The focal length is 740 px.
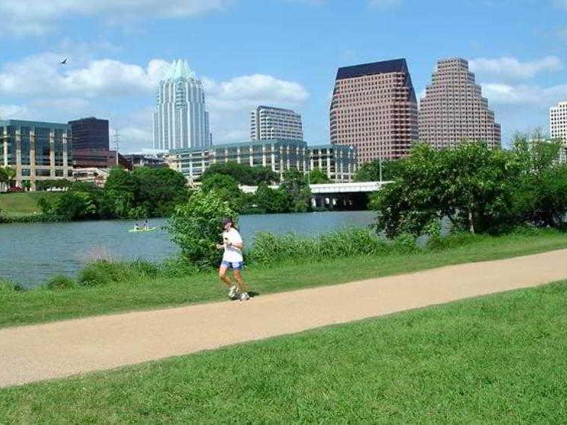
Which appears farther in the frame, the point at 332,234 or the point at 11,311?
the point at 332,234

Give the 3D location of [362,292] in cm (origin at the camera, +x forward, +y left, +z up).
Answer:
(1373, -145, -147)

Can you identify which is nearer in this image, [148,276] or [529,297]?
[529,297]

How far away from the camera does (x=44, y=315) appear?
11237 mm

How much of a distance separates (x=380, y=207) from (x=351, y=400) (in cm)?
2488

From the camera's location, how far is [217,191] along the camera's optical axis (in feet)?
77.3

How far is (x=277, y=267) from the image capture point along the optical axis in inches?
775

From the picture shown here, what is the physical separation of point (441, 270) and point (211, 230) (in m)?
6.77

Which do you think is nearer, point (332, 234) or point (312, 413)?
point (312, 413)

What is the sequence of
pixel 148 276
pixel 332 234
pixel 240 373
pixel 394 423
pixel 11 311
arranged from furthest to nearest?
pixel 332 234
pixel 148 276
pixel 11 311
pixel 240 373
pixel 394 423

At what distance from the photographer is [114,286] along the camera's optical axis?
15282 millimetres

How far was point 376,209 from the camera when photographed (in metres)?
31.0

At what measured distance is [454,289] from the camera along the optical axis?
46.0 feet

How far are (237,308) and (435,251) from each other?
1360 cm

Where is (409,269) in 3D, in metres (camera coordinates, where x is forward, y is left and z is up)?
(17.62, -2.99, -1.36)

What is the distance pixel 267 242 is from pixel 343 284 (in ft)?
26.2

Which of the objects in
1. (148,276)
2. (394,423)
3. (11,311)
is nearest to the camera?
(394,423)

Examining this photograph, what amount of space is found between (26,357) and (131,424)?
2969 millimetres

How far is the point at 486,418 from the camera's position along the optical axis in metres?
5.89

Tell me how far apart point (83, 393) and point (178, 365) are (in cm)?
117

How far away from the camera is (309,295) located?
13.3 meters

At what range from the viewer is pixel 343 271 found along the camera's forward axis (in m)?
17.4

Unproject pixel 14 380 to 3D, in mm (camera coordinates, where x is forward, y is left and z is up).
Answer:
(7217, 2602, -1621)
